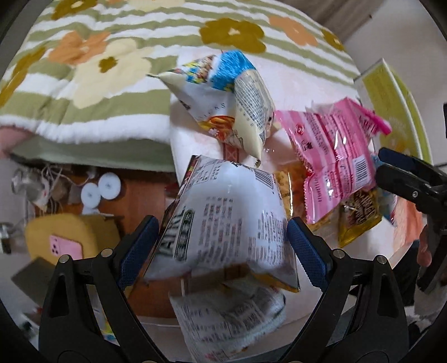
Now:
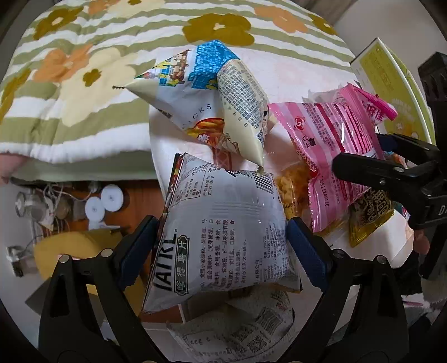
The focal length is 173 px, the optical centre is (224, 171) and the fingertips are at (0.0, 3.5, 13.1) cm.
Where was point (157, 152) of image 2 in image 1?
[175, 138]
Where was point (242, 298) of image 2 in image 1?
[238, 278]
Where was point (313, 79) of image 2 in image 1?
[317, 91]
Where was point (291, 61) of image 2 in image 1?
[298, 73]
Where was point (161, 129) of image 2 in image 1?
[178, 119]
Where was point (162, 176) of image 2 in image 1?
[177, 160]
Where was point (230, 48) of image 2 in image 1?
[245, 55]
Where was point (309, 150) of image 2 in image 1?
[306, 153]
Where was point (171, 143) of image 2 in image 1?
[186, 131]
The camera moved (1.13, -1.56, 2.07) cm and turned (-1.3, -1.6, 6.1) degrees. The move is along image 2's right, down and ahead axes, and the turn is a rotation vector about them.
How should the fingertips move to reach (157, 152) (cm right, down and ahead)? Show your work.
Match in image 1: (175, 138)
Lens distortion: small
Corrected for the turn = (175, 138) rotated by (1.3, 1.6, -6.1) degrees = (177, 139)
Disparity in x = 177 − 157 = 20 px
Pixels from centre = 177 − 224 = -47 px
Depth = (focal length × move right − pixels from centre × move ahead) ÷ disparity = (173 × 1.13 − (-47) × 2.07) ÷ 20 = (195.49 − (-97.29)) ÷ 20 = 292.78 ÷ 20 = 14.6 cm
Right of the camera ≈ -5.9 cm
Down from the camera ≈ -1.7 cm
Offset = (right, down, depth) − fingertips = (-5.9, -1.7, 14.6) − (0.0, 3.5, 13.1) = (-5.9, -5.2, 1.5) cm
Would closing now pinch that exact spot? no
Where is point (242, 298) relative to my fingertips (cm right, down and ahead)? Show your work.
Match in image 1: (238, 278)
Lens distortion: too large to triangulate
Depth by eye ≈ 11.6 cm
Right of the camera ≈ 1.5 cm
Down from the camera ≈ 10.7 cm
Offset = (right, down, depth) − fingertips = (1.5, 10.7, 11.6) − (0.0, 3.5, 13.1) = (1.5, 7.2, -1.5) cm
Would closing now pinch that exact spot? no
